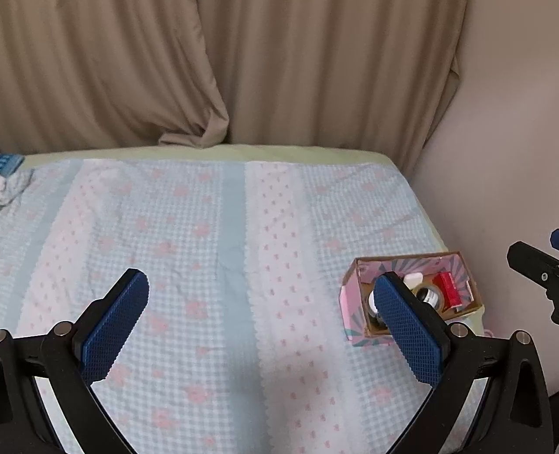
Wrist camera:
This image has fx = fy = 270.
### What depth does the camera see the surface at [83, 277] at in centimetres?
52.3 centimetres

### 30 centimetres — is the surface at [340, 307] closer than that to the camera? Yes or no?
No

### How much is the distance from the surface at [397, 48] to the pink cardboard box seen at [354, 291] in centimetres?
84.3 centimetres

